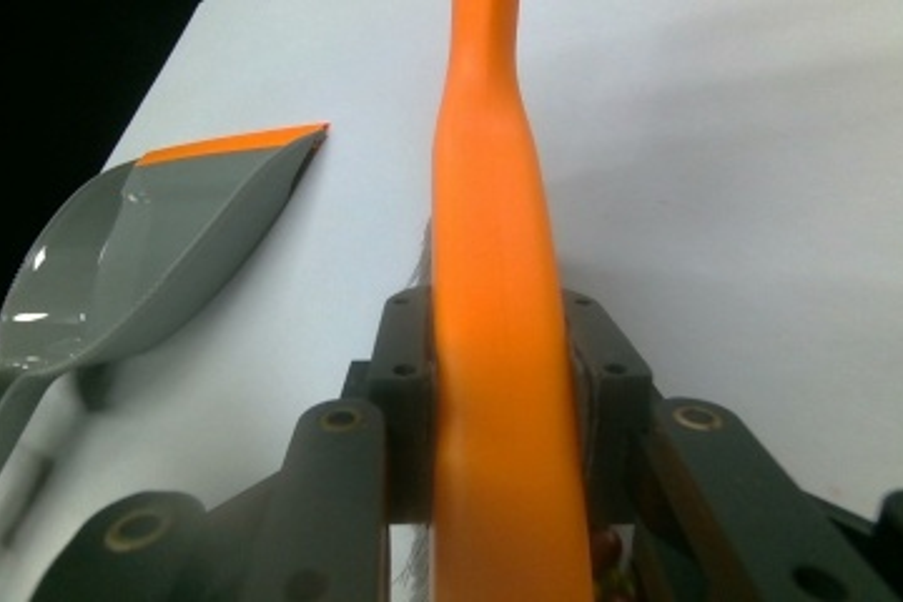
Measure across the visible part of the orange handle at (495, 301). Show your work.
Physical size ≈ 2.0 cm
Edge pixels: (435, 301), (560, 301)
Apparent size = 560 - 435 = 125 px
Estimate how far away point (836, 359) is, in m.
0.105
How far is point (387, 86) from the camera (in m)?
0.239
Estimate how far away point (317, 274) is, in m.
0.207
